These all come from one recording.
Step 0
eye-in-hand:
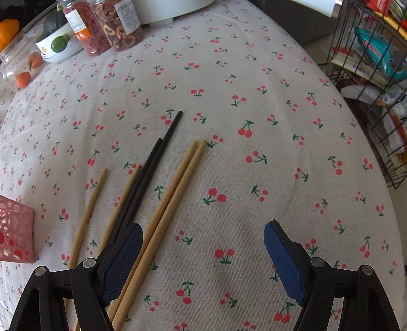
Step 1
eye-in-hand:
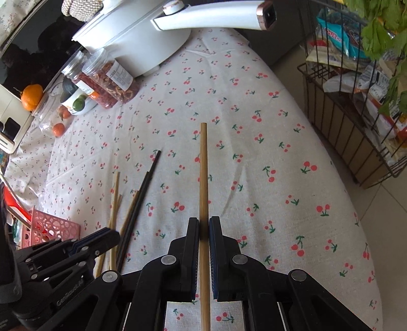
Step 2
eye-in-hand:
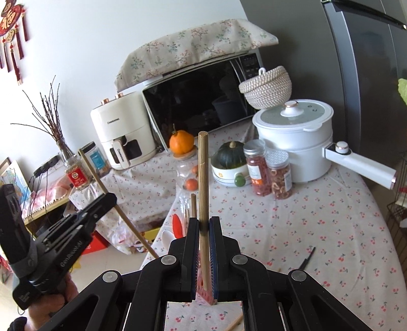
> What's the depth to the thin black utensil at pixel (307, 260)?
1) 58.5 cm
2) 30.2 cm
2
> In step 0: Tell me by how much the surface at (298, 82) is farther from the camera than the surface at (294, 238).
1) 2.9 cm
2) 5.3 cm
2
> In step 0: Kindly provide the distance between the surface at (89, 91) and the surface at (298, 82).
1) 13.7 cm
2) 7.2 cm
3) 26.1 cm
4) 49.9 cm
3
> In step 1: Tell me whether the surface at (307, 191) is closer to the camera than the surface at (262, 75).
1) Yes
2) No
1
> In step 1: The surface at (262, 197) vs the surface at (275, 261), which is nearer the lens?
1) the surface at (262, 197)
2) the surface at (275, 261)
2
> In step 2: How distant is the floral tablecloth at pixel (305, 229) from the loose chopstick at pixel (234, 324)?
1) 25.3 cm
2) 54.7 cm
1
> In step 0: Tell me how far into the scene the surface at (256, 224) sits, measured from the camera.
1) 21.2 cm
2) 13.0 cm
2
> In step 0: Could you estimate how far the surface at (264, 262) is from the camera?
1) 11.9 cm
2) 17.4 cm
1
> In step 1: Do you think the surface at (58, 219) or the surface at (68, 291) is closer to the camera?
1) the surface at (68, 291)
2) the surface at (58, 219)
1
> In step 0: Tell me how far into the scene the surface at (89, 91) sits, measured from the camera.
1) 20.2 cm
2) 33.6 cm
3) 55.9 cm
1
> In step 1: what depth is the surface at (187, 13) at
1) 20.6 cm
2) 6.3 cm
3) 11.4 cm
1
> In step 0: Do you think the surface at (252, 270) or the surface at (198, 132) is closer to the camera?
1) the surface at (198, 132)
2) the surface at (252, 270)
2
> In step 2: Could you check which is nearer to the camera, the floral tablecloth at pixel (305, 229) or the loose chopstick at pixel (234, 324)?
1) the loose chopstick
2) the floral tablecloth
1
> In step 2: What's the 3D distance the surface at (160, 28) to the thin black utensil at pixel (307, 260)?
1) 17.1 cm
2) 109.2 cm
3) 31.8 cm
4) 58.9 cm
2
